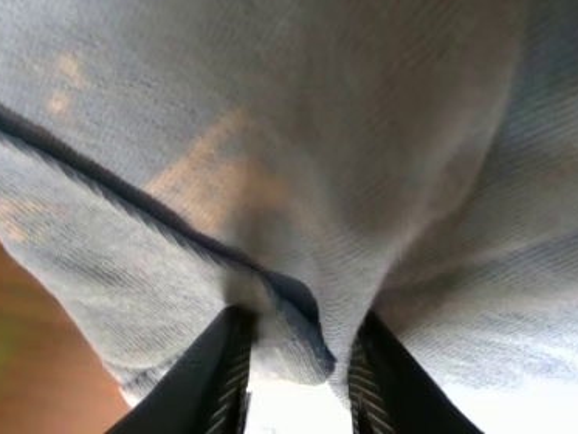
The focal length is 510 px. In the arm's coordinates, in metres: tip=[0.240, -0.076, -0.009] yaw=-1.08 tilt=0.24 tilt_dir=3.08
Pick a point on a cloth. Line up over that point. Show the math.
Cloth: pixel (316, 99)
Where the gripper would land: (298, 328)
Error right in the image ≈ 0.002 m
Error up in the image ≈ 0.049 m
Image right, in the arm's axes = (cos(yaw), sin(yaw)) = (cos(-1.08), sin(-1.08)) = (0.471, -0.882)
Image up, in the arm's axes = (-sin(yaw), cos(yaw)) = (0.882, 0.471)
Move = error right × image right + error up × image up = 0.002 × (0.471, -0.882) + 0.049 × (0.882, 0.471) = (0.044, 0.021) m
Target = tip + move = (0.240, -0.076) + (0.044, 0.021) = (0.284, -0.055) m
Length of the move = √(0.044² + 0.021²) = 0.049 m
Lined up already (within 0.02 m)? 0.049 ≥ 0.02, so no
